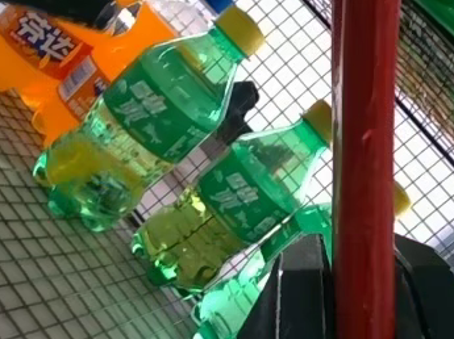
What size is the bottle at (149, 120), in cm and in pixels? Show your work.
Real size ~ 16.2 cm
Edge pixels: (55, 214), (251, 19)
Size in pixels = sqrt((251 - 55)**2 + (214 - 19)**2) = 276 px
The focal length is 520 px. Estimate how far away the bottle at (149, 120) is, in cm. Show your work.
Depth = focal length * real size / size in pixels = 520 * 16.2 / 276 = 30.5 cm
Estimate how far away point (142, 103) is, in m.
0.287
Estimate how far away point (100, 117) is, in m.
0.295
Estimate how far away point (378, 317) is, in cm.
6.4
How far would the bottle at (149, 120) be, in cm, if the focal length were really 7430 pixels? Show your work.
Depth = focal length * real size / size in pixels = 7430 * 16.2 / 276 = 436.1 cm
